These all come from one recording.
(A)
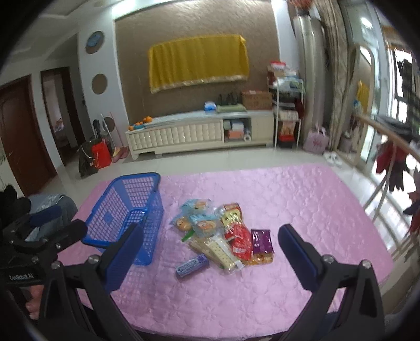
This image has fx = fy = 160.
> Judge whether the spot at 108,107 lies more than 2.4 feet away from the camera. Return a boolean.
True
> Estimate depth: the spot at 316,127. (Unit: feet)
4.8 feet.
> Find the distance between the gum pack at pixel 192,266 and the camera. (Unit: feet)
1.0 feet.
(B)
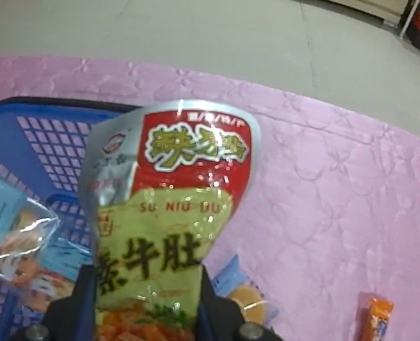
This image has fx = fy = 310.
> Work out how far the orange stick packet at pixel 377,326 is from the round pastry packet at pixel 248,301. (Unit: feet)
0.5 feet.
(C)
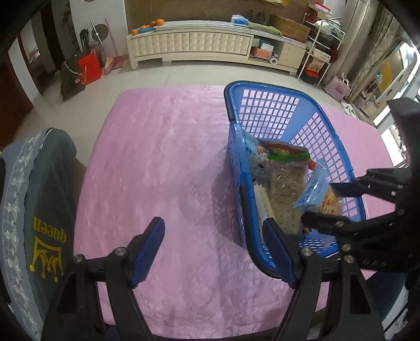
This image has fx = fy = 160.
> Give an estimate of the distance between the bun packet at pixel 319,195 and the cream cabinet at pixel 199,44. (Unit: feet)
4.9 feet.
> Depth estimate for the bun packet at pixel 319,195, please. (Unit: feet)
0.4 feet.
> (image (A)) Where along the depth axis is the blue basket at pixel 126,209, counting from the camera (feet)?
1.6 feet.
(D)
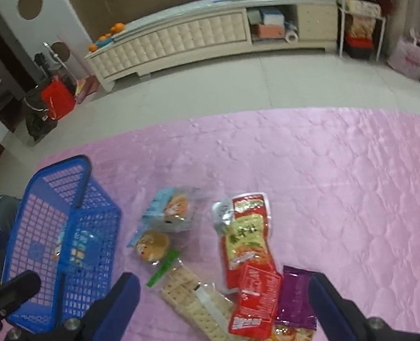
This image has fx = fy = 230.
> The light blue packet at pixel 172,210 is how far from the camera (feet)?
1.0 feet.
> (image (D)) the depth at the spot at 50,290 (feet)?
1.0 feet.
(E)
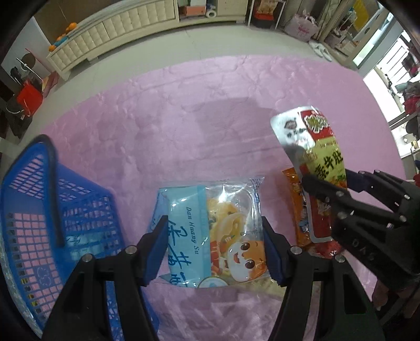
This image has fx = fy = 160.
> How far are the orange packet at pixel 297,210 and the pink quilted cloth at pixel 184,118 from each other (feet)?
0.6 feet.
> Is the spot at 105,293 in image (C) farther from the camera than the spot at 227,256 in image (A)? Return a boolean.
False
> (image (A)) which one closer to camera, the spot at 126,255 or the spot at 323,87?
The spot at 126,255.
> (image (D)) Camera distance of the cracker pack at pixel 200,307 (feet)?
0.8 feet.
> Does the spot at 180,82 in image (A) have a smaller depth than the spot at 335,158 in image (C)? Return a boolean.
False
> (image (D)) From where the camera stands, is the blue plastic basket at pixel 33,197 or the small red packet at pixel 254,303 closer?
The small red packet.
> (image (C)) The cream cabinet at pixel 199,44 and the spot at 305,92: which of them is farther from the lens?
The spot at 305,92.
